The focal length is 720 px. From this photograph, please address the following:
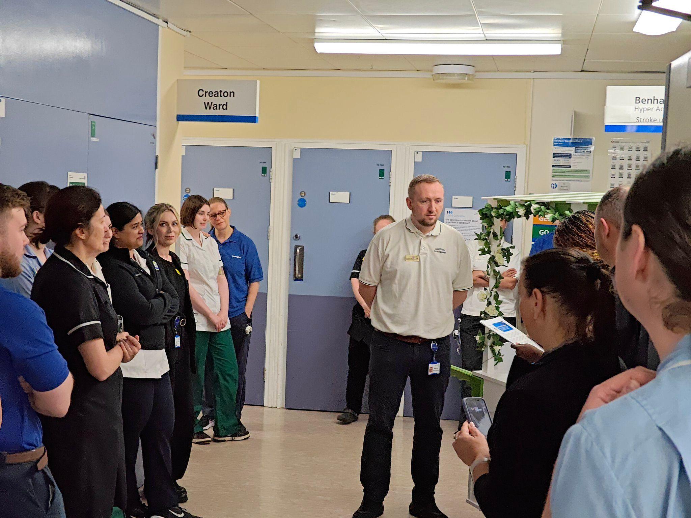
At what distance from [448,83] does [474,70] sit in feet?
1.01

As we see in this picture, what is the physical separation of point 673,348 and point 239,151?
6181mm

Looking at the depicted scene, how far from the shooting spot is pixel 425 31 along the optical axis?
492 cm

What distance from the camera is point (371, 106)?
21.5 feet

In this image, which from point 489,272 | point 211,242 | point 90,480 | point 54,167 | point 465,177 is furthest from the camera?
point 465,177

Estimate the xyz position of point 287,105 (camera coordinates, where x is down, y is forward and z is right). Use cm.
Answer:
(-142, 662, -53)

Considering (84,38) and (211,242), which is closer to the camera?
(84,38)

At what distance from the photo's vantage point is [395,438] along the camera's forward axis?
228 inches

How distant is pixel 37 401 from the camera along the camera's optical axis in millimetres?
2000

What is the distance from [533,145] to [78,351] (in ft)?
15.7

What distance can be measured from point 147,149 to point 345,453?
8.49ft

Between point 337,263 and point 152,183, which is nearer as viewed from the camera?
point 152,183

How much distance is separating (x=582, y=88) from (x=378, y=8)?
8.97ft

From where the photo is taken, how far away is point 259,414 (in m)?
6.41

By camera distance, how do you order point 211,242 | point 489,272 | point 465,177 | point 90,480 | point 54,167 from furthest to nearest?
point 465,177, point 211,242, point 489,272, point 54,167, point 90,480

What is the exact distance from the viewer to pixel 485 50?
5.35 meters

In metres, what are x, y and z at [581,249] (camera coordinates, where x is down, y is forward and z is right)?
(-0.04, 2.68, 0.88)

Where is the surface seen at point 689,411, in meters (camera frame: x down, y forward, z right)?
(0.14, 0.67, 0.32)

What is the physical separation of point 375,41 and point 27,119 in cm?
267

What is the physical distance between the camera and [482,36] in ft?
16.4

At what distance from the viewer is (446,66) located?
6059 millimetres

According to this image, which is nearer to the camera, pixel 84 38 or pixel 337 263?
pixel 84 38

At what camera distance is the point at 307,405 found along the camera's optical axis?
21.8 ft
